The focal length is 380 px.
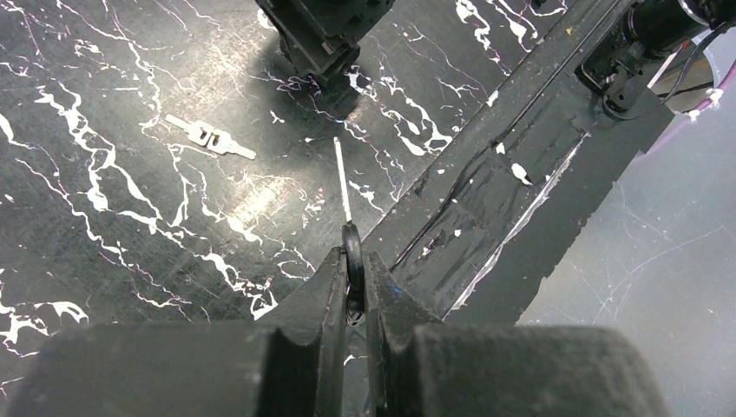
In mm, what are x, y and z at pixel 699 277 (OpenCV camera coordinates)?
(349, 67, 382)

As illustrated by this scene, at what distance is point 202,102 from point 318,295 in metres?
0.289

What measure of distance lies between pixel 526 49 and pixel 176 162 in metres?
0.360

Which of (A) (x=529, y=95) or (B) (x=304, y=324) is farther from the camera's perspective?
(A) (x=529, y=95)

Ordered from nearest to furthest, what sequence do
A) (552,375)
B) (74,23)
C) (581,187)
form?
1. (552,375)
2. (74,23)
3. (581,187)

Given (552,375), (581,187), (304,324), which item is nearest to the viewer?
(552,375)

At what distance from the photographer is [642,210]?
15.06 inches

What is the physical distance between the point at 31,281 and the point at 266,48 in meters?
0.270

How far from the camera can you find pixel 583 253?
36.4cm

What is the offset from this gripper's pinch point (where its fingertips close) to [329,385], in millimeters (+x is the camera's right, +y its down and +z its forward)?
(-3, 10, -90)

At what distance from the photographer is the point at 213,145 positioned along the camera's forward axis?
1.056 ft

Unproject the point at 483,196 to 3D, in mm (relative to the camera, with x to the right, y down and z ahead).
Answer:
(117, -15, 360)

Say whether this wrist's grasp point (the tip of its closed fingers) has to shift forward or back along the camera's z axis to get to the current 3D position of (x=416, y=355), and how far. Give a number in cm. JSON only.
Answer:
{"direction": "back", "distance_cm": 11.4}

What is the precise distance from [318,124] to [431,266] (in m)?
0.164

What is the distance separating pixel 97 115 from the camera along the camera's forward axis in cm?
31.1

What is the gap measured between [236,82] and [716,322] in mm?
528

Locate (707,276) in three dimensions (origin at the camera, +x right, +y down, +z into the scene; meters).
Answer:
(0.359, 0.067, 0.384)

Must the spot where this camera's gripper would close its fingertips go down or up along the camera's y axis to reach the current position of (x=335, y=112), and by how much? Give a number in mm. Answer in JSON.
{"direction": "up", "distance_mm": 109}

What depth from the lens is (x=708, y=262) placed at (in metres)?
0.386

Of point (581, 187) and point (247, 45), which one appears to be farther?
point (581, 187)

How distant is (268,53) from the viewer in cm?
34.2

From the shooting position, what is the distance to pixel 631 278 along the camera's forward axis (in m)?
0.369

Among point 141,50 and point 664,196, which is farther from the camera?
point 664,196

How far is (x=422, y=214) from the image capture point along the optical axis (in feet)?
1.148

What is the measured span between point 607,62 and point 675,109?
0.304 ft

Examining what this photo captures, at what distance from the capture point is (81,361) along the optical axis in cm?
3.1

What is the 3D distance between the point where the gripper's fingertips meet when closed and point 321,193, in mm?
189
